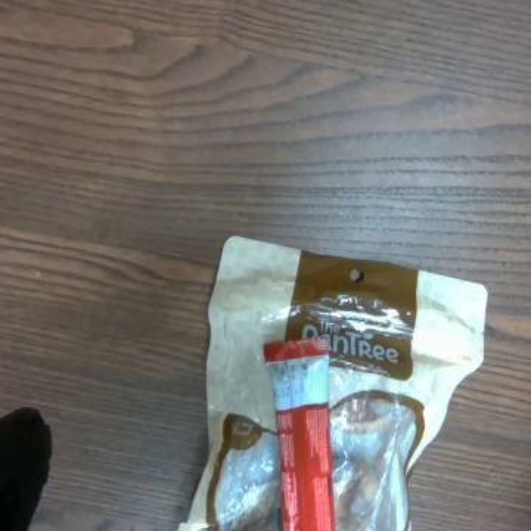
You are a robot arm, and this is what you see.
side offset the snack bag at [394, 316] = Right 2.1 inches.
